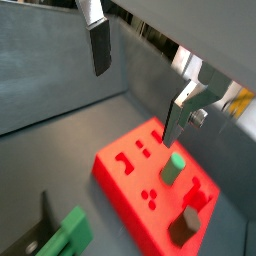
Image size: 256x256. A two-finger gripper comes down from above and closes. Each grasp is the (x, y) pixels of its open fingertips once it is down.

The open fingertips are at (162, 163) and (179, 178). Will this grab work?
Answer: Yes

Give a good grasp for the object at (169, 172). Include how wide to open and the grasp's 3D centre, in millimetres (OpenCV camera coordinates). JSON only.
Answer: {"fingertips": [[161, 160], [180, 182]], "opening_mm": 54, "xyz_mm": [101, 72, 345]}

